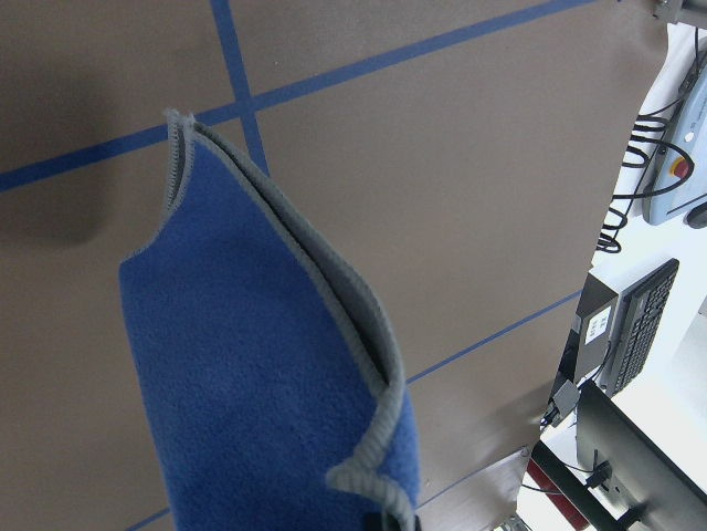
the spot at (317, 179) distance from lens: 0.382 m
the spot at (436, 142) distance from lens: 0.418 m
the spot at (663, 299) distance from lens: 1.124 m
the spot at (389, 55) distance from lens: 0.350 m
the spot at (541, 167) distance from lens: 0.506 m
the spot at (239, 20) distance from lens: 0.291 m
